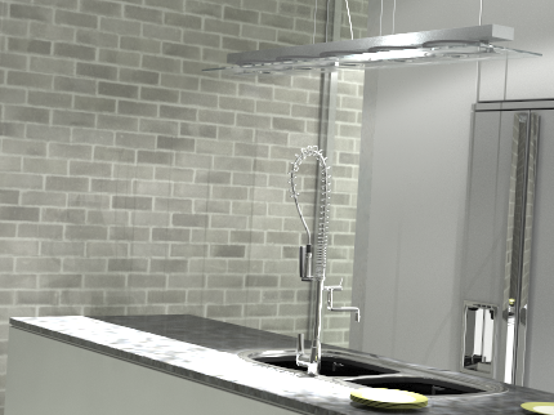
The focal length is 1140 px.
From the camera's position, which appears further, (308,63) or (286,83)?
(286,83)

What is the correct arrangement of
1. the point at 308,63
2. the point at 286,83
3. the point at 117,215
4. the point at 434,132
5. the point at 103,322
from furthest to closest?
the point at 286,83 → the point at 117,215 → the point at 434,132 → the point at 103,322 → the point at 308,63

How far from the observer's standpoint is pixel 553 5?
4955 millimetres

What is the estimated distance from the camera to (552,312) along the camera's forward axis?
15.9 ft

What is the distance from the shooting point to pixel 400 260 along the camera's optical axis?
18.5 ft

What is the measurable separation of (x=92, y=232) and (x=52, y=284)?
1.18 ft

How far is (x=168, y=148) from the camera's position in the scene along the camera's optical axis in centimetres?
646

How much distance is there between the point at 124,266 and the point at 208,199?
0.67 metres

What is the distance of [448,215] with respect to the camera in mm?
5382

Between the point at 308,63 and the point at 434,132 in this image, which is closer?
the point at 308,63

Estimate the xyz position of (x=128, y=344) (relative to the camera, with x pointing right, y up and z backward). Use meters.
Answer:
(-0.54, -0.50, -4.12)

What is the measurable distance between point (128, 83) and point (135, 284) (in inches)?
44.1

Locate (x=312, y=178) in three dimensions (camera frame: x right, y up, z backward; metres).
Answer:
(0.22, 0.18, -7.13)

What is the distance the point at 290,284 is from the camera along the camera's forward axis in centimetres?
706

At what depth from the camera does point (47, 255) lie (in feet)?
19.8

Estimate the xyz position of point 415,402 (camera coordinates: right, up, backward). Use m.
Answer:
(0.38, -0.53, -3.13)

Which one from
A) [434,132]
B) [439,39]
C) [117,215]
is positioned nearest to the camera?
[439,39]

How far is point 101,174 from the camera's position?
620cm

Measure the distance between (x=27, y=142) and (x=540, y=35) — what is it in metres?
2.64

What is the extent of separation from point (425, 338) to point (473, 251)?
530 millimetres

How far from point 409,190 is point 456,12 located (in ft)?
2.88

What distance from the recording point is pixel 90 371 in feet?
13.6

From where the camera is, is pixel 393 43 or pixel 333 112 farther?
pixel 333 112
